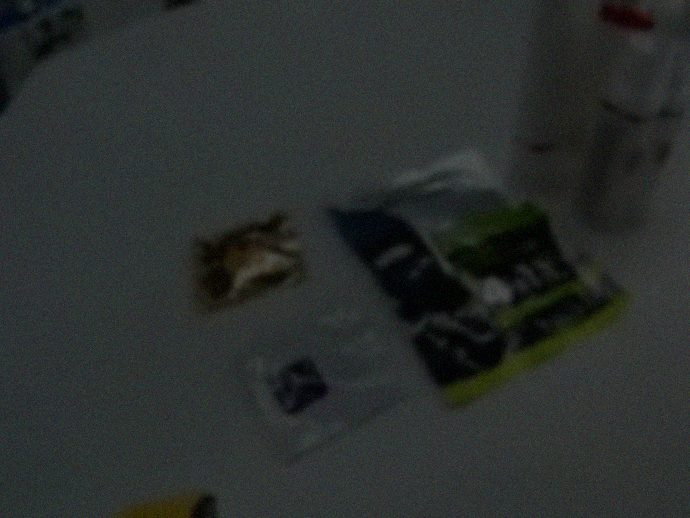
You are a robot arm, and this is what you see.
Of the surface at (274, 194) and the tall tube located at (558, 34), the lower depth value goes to the tall tube located at (558, 34).
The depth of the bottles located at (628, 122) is 8.1 inches.
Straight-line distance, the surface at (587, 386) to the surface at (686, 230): 6.3 inches.
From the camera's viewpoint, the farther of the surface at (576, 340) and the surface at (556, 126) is the surface at (556, 126).
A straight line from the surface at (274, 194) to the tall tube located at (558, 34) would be 8.0 inches long.
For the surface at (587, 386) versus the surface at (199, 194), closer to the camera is the surface at (587, 386).
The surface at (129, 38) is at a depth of 28.9 inches.
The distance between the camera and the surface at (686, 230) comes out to 10.0 inches.
